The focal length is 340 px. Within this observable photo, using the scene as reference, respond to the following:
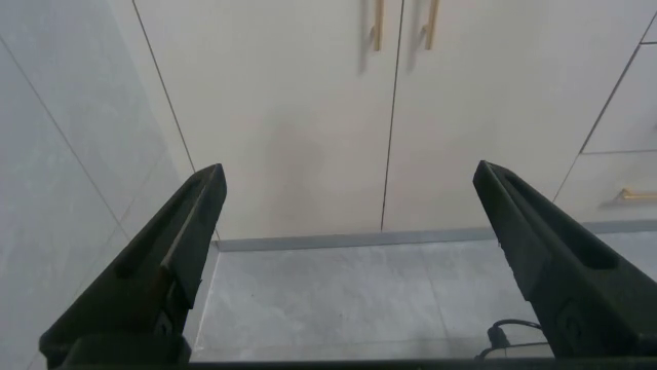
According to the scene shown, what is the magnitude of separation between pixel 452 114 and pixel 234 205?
0.489 meters

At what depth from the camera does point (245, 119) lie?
24.21 inches

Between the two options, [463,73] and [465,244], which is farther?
[465,244]

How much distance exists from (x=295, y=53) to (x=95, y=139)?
1.054ft

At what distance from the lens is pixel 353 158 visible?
2.244ft

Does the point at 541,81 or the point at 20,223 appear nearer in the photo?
the point at 20,223

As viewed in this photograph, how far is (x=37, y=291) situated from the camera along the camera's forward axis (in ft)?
1.182

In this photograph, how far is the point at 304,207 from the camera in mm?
759

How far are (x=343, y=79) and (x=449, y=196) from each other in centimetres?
37.7

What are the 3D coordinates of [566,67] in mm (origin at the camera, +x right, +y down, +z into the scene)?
(428, -224, 579)

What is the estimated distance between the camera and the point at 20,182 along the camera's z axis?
34.9cm

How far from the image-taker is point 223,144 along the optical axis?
643 millimetres

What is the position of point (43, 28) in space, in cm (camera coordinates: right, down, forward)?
(-33.0, -19.4, 38.4)

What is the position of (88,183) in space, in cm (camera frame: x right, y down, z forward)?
(-31.7, -1.3, 44.2)

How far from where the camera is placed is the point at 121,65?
0.511m

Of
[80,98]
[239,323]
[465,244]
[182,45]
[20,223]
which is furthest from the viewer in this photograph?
[465,244]

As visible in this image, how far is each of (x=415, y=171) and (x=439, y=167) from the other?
0.174ft

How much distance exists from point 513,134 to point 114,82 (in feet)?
2.356

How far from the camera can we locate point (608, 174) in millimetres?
761

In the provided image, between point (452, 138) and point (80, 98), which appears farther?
point (452, 138)

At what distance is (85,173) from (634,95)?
3.134 feet

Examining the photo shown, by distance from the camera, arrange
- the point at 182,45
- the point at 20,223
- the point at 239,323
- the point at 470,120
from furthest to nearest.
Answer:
the point at 239,323, the point at 470,120, the point at 182,45, the point at 20,223

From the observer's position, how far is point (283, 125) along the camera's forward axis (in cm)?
62.7
